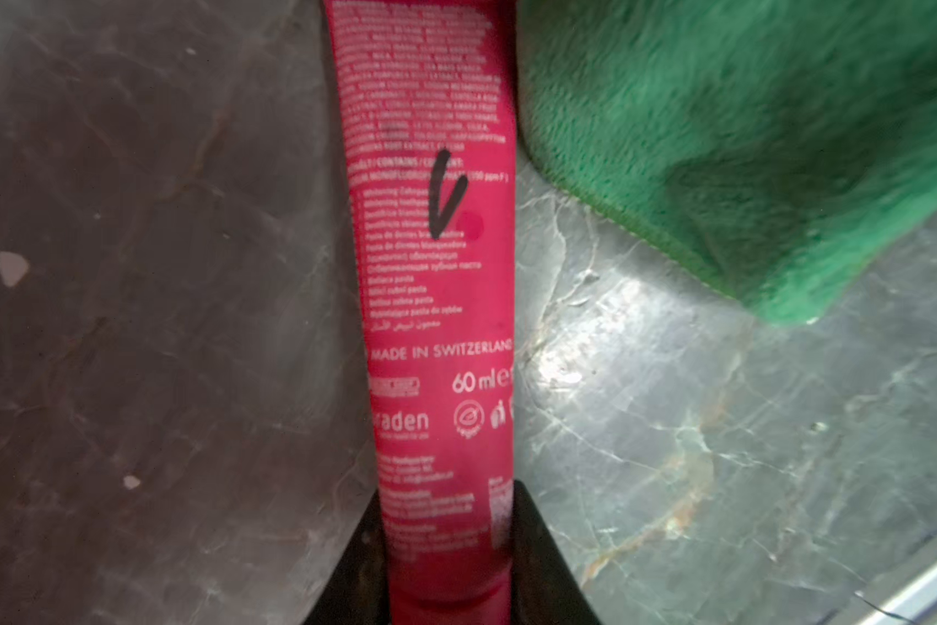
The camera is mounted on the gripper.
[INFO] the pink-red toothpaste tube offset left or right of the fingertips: left by 0.6 centimetres
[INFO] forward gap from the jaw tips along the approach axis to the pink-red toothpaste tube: 3.5 centimetres
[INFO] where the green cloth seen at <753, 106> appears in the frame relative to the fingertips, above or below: above
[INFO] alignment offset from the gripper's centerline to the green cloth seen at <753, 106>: right by 5.2 centimetres / up by 8.6 centimetres
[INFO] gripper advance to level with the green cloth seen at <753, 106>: 0.8 centimetres
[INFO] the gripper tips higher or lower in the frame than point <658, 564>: higher
